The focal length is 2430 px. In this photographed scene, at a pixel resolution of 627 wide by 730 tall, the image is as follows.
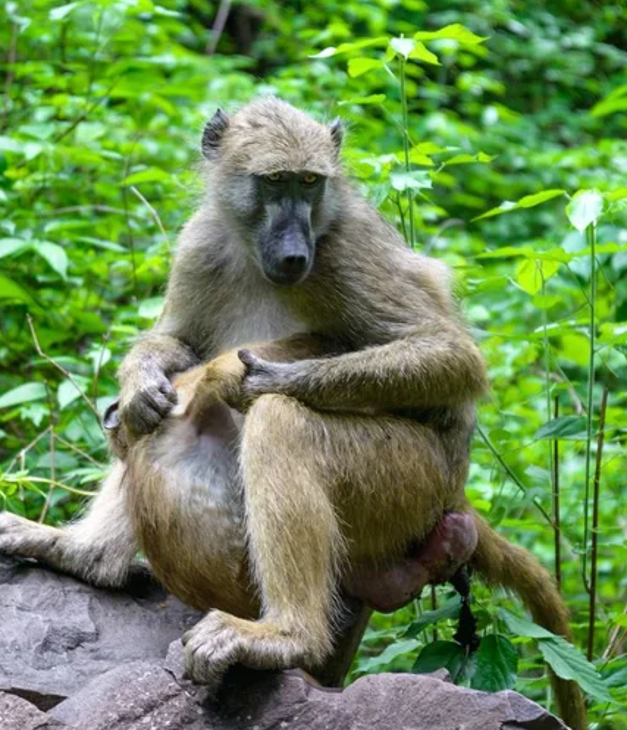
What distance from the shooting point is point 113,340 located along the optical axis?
40.6 feet

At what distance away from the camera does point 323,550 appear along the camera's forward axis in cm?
683

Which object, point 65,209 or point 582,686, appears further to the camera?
point 65,209

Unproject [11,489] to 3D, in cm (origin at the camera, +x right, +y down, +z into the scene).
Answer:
(-114, 47, 916)

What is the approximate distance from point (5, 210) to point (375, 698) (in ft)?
22.3

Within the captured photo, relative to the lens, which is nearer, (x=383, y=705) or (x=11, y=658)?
(x=383, y=705)

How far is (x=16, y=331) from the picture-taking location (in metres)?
12.7

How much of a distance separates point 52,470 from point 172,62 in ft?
11.9

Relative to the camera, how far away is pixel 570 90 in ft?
90.8

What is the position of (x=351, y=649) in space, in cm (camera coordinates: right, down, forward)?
(13, 95, 808)

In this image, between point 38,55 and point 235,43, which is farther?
point 235,43

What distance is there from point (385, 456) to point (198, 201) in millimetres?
2233

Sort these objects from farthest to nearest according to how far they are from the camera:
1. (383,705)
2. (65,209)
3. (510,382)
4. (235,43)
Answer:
(235,43), (510,382), (65,209), (383,705)

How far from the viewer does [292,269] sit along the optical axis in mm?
7790

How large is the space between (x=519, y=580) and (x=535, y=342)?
198 centimetres

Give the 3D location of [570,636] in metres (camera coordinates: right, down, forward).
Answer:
(0.91, 0.96, 8.57)

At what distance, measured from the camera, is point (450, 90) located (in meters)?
22.6

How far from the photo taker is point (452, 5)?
86.8 ft

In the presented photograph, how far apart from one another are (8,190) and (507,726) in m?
7.35

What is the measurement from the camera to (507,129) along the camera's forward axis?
75.1 ft

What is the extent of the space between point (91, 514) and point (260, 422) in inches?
71.1

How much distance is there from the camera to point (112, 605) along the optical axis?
326 inches

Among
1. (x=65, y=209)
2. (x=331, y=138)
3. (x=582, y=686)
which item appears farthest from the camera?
(x=65, y=209)
